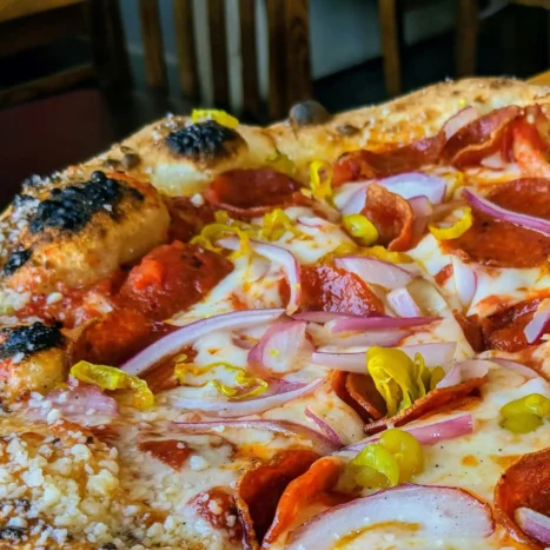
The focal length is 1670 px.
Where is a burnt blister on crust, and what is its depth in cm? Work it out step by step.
Position in the image: (77, 204)
Edges: (26, 217), (137, 190)
Size in pixels = √((137 − 26)² + (217 − 190)²) = 114 px
Actual size ≈ 3.8 cm
Depth = focal length × actual size ÷ size in pixels = 1670 × 3.8 ÷ 114 = 55.7 cm
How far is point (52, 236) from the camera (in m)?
0.542
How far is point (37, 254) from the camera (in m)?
0.540
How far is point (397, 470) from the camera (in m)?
0.442
